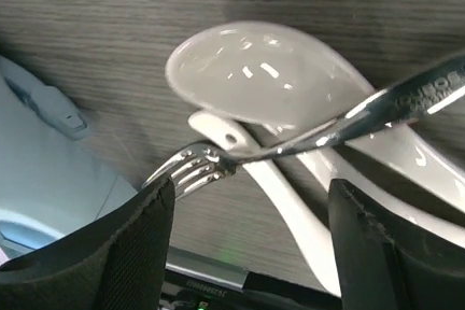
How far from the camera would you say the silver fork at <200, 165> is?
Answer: Approx. 19.7 centimetres
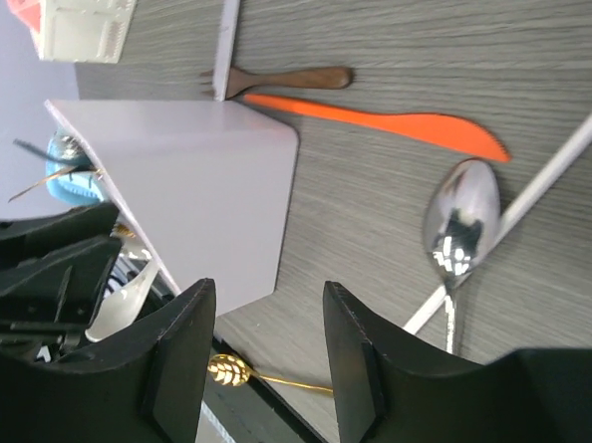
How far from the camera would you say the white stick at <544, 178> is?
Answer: Approx. 15.2 centimetres
